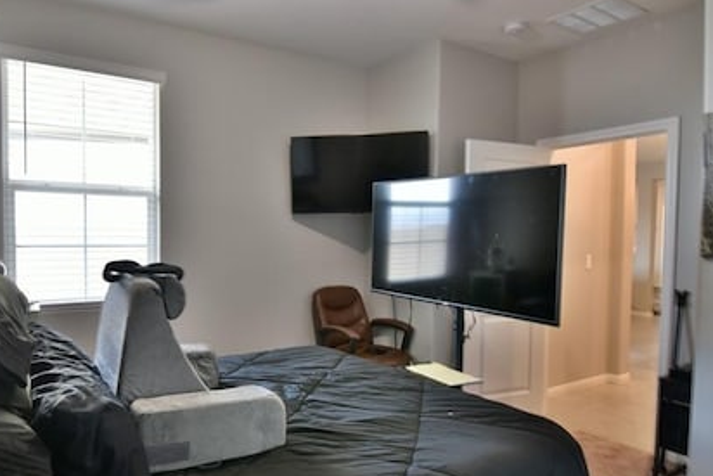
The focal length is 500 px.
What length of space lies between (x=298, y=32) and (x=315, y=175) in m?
1.10

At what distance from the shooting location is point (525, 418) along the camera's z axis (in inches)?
72.9

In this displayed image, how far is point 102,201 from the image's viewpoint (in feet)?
10.6

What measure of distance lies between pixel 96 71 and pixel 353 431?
288 centimetres

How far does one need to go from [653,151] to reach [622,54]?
4728mm

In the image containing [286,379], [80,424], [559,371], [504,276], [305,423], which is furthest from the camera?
[559,371]

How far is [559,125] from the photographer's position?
4.34m

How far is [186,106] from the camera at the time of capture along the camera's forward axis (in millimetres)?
3602

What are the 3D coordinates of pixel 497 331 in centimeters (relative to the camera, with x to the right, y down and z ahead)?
(106, 74, 410)

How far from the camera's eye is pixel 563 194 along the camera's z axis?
103 inches

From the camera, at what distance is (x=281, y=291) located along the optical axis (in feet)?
13.4

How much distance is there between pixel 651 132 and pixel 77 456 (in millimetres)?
3985

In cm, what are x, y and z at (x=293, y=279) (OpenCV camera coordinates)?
(-55, 35, 418)

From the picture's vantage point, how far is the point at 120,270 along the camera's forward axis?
1514 mm

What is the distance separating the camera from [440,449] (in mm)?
1520

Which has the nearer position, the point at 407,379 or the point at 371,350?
the point at 407,379

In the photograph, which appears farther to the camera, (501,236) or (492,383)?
(492,383)

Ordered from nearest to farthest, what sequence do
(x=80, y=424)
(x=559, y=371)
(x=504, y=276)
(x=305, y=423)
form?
1. (x=80, y=424)
2. (x=305, y=423)
3. (x=504, y=276)
4. (x=559, y=371)

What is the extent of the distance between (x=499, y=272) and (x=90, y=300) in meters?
2.56

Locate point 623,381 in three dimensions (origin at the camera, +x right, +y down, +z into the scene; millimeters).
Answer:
(2597, 1442, 5401)

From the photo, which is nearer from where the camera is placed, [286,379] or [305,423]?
[305,423]

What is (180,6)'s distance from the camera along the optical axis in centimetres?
323

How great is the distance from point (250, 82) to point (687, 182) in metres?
3.08
